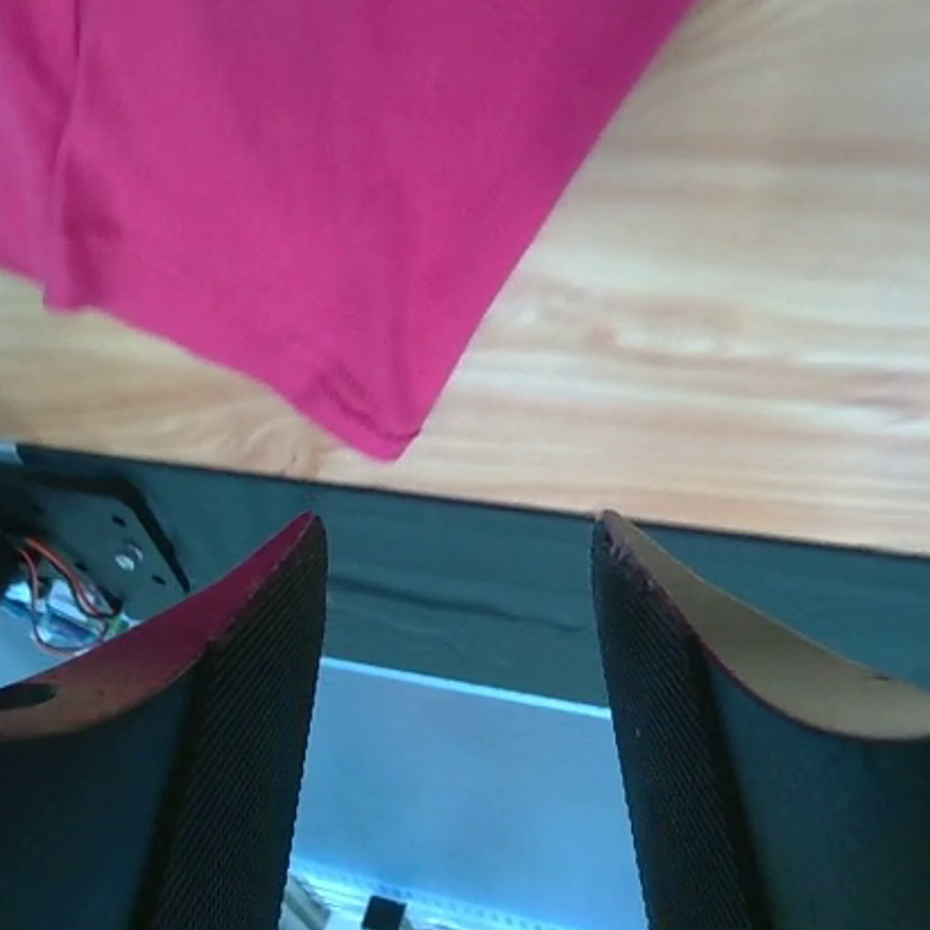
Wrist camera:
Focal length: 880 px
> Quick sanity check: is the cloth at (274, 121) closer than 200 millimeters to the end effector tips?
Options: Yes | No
Yes
